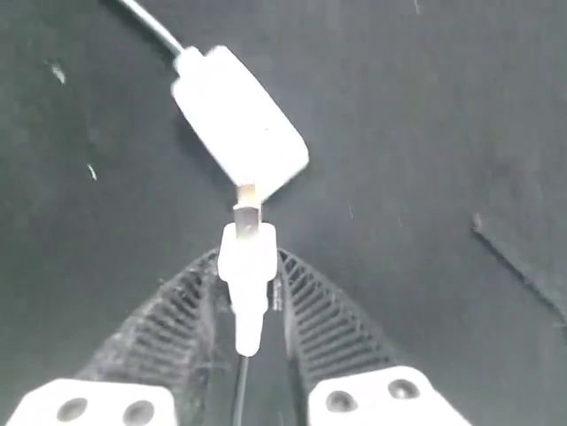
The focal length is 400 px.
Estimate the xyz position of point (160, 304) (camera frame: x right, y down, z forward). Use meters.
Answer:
(-0.029, 0.024, 0.099)

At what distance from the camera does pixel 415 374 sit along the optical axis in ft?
0.257

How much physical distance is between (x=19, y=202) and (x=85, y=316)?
2.05 inches

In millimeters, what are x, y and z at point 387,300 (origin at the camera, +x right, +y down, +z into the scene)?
(51, 43, 187)

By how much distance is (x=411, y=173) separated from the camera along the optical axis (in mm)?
186

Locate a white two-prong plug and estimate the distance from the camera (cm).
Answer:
(247, 267), 11.5 cm

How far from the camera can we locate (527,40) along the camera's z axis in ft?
0.632

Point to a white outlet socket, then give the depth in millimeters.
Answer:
(239,121), 152 millimeters

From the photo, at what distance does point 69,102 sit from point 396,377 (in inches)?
6.03

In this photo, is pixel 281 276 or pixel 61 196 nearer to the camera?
pixel 281 276

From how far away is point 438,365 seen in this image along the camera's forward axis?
19.3 centimetres

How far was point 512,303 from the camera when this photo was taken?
0.199 meters

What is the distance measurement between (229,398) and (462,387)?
112mm

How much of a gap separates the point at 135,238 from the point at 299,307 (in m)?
0.092

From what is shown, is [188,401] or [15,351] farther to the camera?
[15,351]

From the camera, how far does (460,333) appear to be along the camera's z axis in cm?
19.4

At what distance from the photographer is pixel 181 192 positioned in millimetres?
169

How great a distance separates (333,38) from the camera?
0.177 metres

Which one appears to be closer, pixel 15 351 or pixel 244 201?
pixel 244 201
